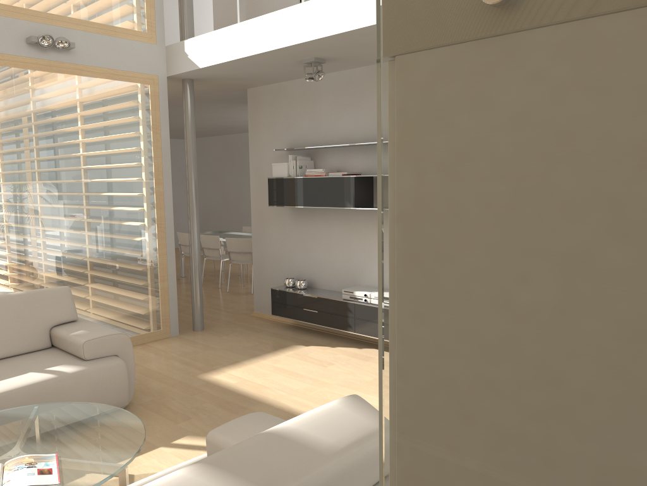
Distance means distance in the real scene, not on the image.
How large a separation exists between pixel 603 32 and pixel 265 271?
6.43m

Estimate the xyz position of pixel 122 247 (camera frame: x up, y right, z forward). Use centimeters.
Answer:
(-5, -197, 548)

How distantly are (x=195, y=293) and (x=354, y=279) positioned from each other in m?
1.75

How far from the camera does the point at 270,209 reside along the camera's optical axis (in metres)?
6.49

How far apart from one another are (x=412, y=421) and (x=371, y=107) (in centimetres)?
520

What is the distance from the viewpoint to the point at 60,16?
492 centimetres

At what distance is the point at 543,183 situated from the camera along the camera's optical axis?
313mm

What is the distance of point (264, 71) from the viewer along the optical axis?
18.2ft

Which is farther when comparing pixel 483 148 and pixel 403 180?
pixel 403 180

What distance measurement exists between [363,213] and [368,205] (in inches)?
7.1

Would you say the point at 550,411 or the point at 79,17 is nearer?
the point at 550,411

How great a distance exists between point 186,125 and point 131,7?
1219mm

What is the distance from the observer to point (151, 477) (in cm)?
231

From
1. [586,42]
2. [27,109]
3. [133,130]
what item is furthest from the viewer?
[133,130]

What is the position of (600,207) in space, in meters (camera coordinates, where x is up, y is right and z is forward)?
(0.02, 0.15, 0.29)

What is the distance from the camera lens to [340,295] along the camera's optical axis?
569cm

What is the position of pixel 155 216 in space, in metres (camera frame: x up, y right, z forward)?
(0.27, -1.72, 5.73)

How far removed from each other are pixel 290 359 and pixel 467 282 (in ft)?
16.1

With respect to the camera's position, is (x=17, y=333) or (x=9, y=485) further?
(x=17, y=333)

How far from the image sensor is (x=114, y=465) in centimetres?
251

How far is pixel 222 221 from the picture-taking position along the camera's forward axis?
524 inches

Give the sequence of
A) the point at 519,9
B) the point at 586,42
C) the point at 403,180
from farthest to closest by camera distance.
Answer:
the point at 403,180, the point at 519,9, the point at 586,42

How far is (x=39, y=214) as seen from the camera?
4.90m
